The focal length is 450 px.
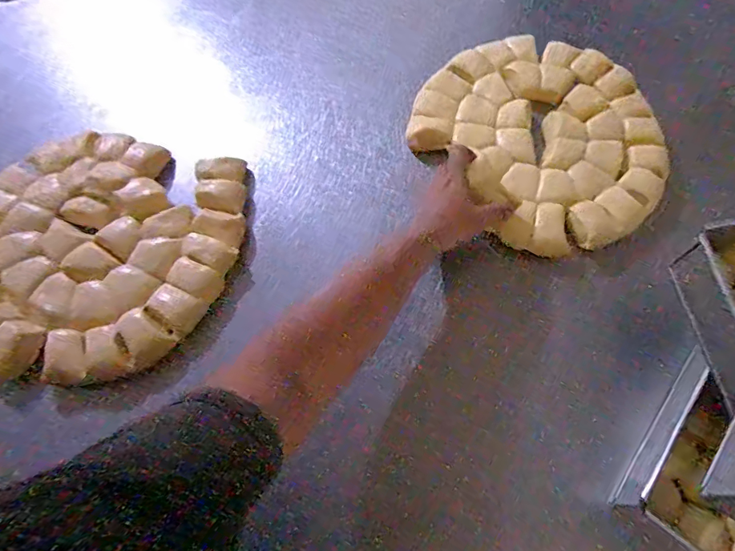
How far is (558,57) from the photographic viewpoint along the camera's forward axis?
0.589 m

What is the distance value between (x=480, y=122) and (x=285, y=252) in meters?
0.286

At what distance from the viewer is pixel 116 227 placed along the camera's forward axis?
507 millimetres

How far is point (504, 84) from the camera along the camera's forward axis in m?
0.579

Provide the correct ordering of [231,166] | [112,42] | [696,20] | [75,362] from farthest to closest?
[112,42] → [696,20] → [231,166] → [75,362]

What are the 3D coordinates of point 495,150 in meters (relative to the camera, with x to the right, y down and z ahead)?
(0.153, -0.149, 0.531)

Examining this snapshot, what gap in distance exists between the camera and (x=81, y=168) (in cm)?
53.9

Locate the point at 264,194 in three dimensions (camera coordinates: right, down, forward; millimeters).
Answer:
(-122, -98, 554)

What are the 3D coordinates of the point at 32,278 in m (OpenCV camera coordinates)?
(-0.350, 0.003, 0.500)

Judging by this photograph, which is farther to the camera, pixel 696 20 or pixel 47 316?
pixel 696 20

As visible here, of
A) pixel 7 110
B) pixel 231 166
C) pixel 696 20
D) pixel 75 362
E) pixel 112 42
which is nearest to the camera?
pixel 75 362

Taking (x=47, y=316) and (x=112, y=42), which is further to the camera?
(x=112, y=42)

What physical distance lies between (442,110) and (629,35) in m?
0.413

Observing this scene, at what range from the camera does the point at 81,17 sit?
0.807 metres

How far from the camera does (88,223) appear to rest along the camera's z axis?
531 mm

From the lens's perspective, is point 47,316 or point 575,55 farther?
point 575,55

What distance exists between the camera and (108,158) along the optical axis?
552 millimetres

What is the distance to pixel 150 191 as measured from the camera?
543 millimetres

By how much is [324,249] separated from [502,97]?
30.1 cm

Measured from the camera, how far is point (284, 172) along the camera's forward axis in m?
0.566

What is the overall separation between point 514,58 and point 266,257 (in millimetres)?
419

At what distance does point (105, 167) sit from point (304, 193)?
0.225 m

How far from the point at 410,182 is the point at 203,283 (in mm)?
263
